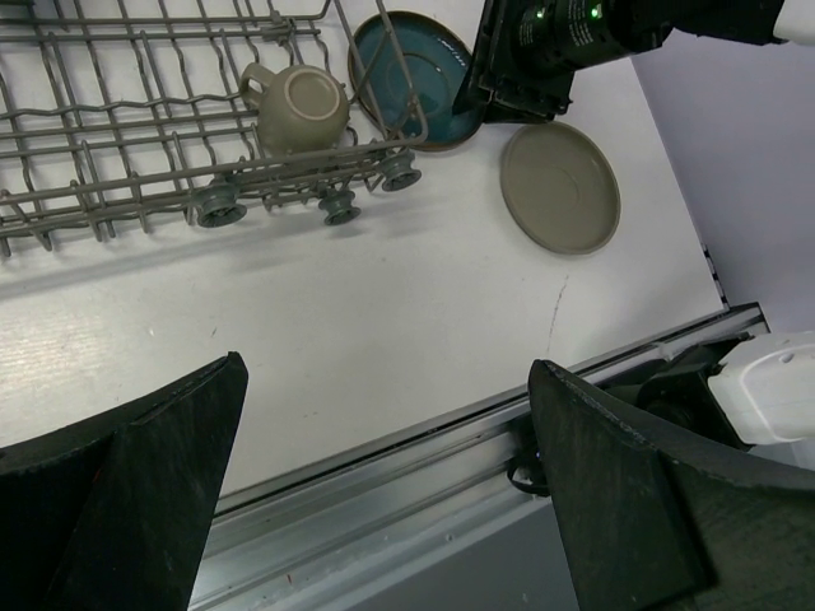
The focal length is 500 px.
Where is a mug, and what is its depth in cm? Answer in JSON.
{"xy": [301, 102], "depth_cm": 34.8}
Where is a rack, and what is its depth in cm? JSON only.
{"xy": [129, 124], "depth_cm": 35.5}
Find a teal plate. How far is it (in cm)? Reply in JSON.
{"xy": [437, 57], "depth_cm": 47.9}
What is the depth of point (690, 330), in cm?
54.9
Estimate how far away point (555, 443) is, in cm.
12.3
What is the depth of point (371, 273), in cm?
41.1
